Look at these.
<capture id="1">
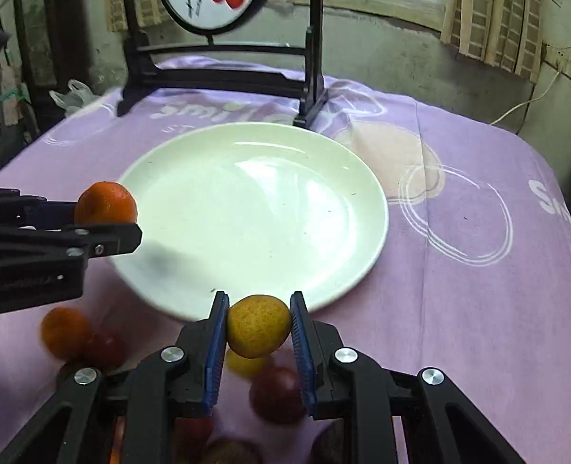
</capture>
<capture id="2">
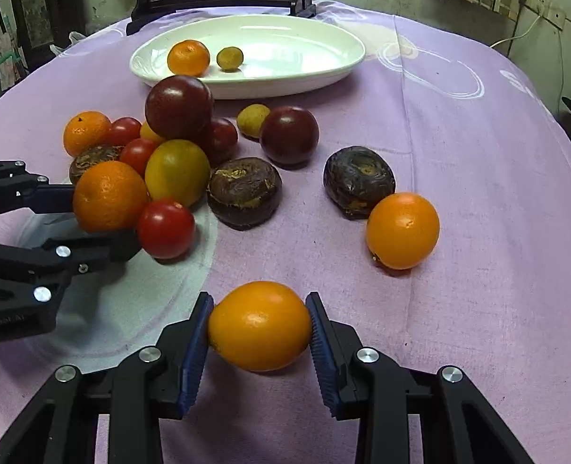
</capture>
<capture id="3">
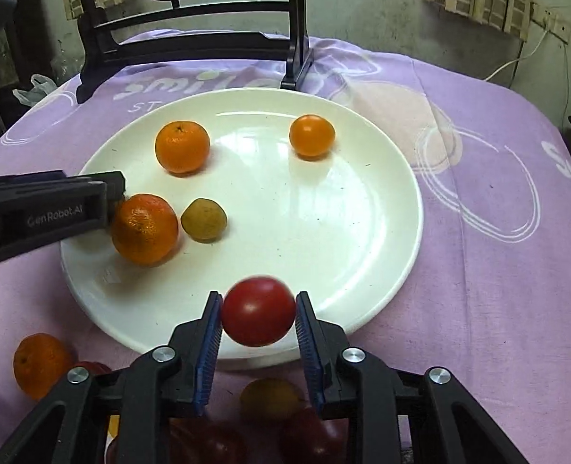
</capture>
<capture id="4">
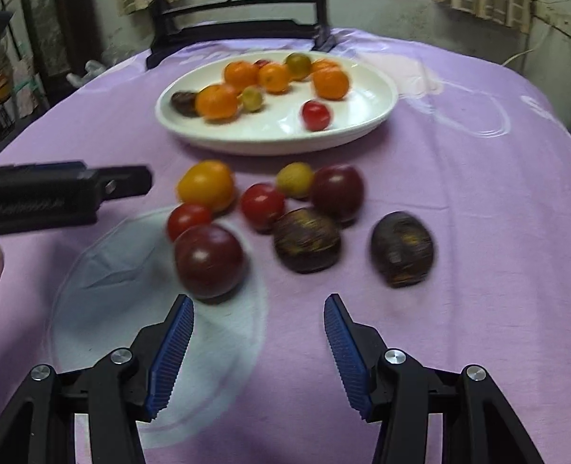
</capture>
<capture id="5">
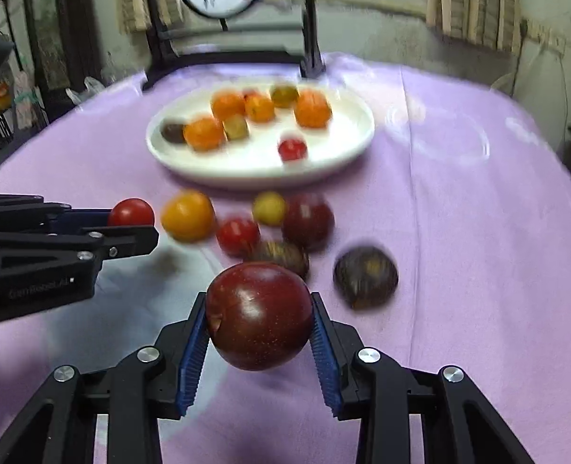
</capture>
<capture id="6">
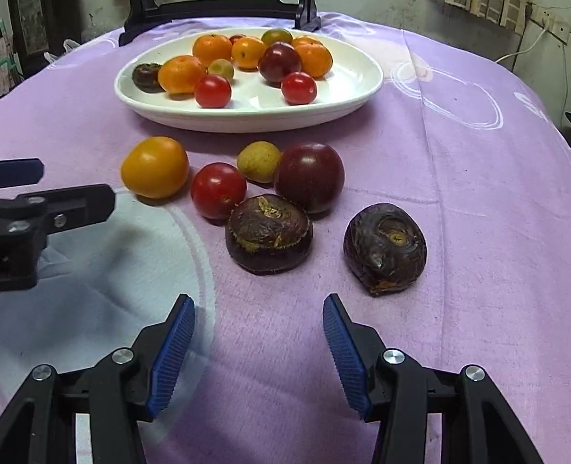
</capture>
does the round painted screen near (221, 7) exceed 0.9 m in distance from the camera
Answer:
no
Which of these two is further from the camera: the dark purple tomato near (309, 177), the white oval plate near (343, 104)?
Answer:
the white oval plate
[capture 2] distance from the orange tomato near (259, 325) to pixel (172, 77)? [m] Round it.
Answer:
around 0.14 m
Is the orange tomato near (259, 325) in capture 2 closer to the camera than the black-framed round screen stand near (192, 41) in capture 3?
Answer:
yes
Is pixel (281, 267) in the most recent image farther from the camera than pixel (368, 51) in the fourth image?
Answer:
no
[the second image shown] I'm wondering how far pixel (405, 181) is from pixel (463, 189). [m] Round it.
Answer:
around 0.05 m
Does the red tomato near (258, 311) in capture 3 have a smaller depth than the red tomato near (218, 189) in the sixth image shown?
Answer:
yes
